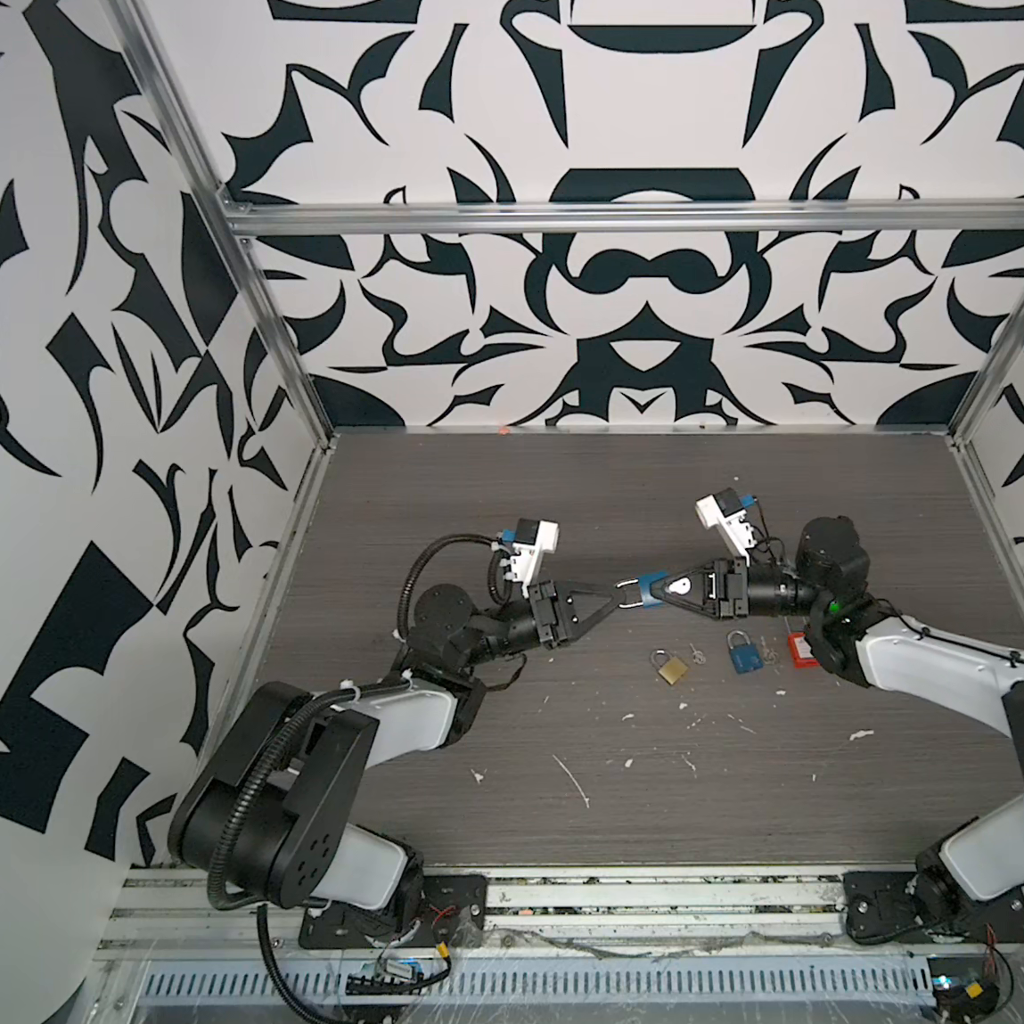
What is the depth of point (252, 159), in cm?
90.3
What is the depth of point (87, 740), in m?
0.720
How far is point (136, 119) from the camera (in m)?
0.806
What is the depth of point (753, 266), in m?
1.045
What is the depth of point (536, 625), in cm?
69.7
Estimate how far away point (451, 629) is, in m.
0.647
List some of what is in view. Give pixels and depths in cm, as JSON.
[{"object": "brass padlock with key", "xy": [670, 668], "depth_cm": 94.7}, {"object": "white slotted cable duct", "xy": [160, 984], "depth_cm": 71.5}, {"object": "aluminium frame horizontal bar", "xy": [663, 217], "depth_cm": 95.7}]
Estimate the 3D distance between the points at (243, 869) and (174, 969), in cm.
45.5
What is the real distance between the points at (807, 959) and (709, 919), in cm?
11.0
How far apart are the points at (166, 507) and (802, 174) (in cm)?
94.9
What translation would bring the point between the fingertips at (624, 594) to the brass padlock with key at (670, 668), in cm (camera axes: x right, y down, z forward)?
6.8, 13.0, 19.0
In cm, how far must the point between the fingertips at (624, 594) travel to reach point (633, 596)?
1.0
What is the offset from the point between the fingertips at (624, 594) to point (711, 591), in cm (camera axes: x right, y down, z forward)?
9.5, -0.7, -2.0
